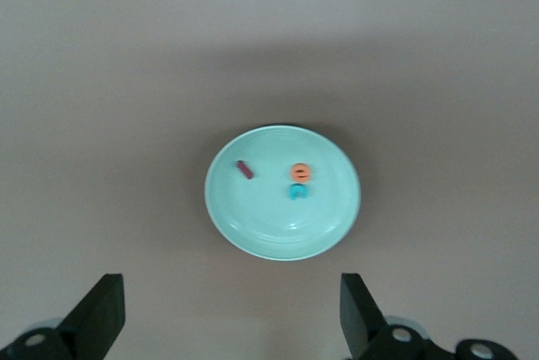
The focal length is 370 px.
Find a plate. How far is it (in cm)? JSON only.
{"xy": [278, 210], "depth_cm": 50.3}
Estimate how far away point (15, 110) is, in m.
0.491
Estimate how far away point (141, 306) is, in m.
0.595
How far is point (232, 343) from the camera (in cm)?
60.6
